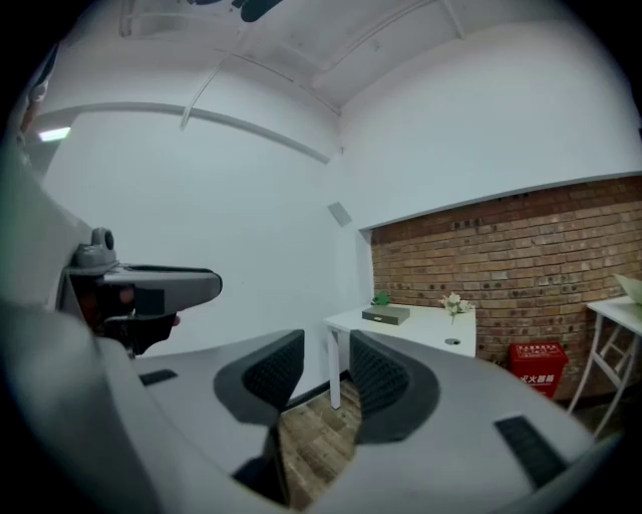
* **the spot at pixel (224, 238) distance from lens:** 77.5 cm.
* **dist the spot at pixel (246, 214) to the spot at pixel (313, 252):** 55.2 cm.
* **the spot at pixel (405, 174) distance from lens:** 94.9 cm.
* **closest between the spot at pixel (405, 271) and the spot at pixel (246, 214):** The spot at pixel (246, 214).
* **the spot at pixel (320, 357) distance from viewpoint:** 107.8 cm.
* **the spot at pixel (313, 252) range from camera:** 116.0 cm.
